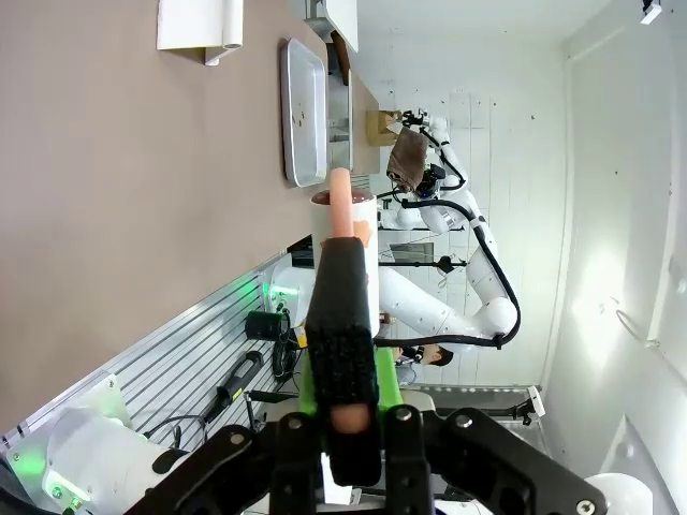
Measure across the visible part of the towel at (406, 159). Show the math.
Actual size ≈ 9.1 cm
Opposite edges: (390, 154), (423, 165)
Size in the image = √((423 - 390)² + (165 - 154)²) = 35 px
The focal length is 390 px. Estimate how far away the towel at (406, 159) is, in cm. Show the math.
Distance from the camera = focal length × actual size / size in the image = 390 × 9.1 / 35 = 101.4 cm
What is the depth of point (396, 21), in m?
3.229
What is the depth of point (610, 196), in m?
2.549
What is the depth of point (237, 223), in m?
0.651
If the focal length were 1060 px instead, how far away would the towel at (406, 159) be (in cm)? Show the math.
Distance from the camera = focal length × actual size / size in the image = 1060 × 9.1 / 35 = 275.6 cm
